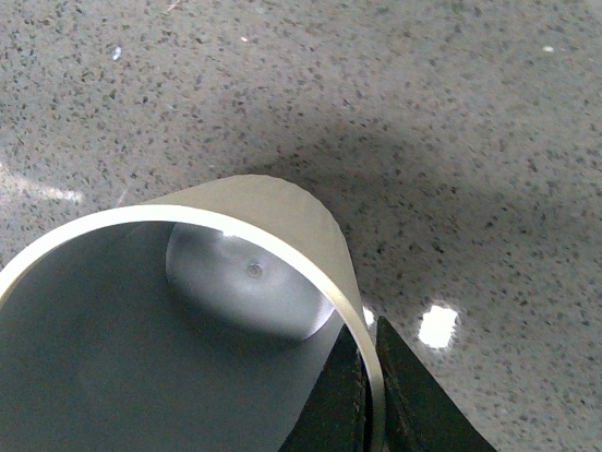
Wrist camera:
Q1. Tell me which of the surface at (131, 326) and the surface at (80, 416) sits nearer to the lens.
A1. The surface at (80, 416)

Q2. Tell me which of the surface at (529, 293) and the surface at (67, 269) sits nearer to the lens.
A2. The surface at (67, 269)

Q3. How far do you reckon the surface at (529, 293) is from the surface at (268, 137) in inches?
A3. 5.0 inches

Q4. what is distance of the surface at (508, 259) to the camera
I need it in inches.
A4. 6.8 inches

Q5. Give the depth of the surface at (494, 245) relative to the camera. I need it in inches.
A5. 6.8 inches

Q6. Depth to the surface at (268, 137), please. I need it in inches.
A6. 7.3 inches

